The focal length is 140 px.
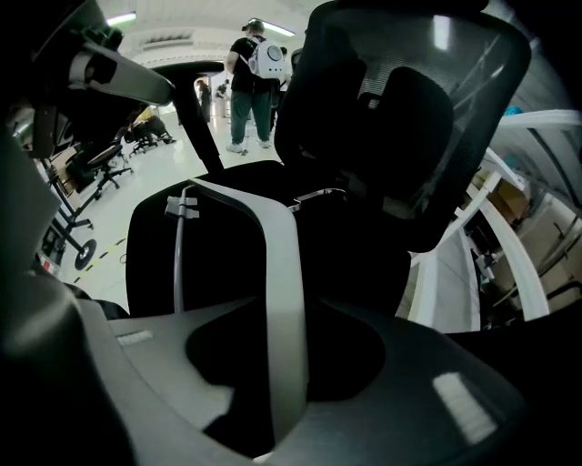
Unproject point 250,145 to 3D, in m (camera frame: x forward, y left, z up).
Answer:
(1.740, 0.553, 1.236)

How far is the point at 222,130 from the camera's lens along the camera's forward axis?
2352 millimetres

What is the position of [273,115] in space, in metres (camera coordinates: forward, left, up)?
(1.953, 0.275, 2.016)

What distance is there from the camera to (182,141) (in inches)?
72.86

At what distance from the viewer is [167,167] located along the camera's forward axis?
121.9cm

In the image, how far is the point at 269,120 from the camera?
1450 mm

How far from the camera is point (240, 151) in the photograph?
5.059 feet

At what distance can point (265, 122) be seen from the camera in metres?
1.429

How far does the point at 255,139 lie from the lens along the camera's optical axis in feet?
6.405

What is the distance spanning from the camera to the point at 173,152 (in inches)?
60.04

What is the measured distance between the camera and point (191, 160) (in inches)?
53.69
